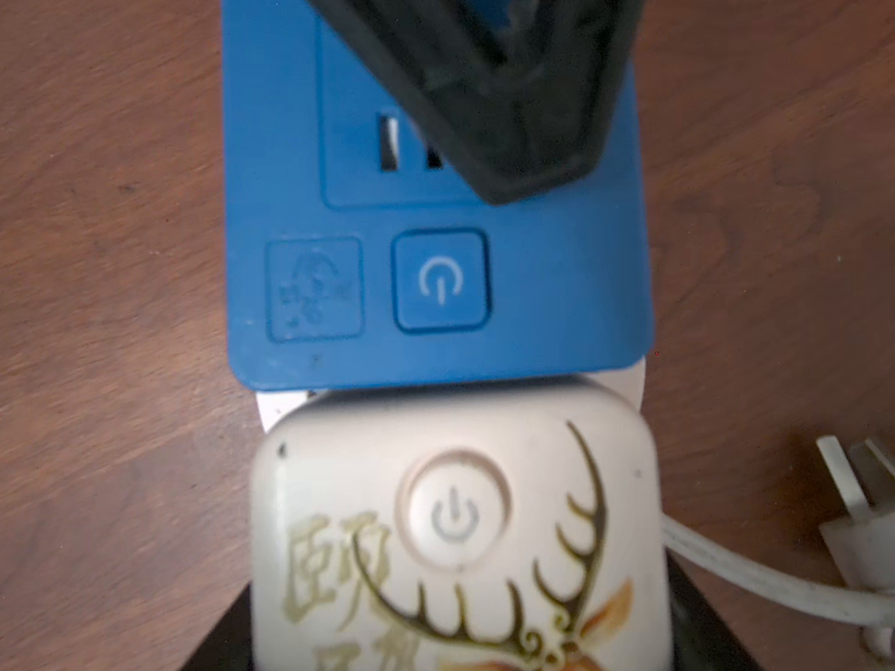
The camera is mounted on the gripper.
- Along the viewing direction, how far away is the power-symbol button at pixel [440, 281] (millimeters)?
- 68 mm
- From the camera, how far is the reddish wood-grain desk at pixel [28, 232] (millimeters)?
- 144 mm
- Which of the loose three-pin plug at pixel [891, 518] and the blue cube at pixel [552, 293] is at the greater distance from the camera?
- The loose three-pin plug
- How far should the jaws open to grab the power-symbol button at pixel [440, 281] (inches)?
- 0.5 in
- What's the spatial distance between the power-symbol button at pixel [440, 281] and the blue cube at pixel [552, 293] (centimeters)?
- 1.6 cm
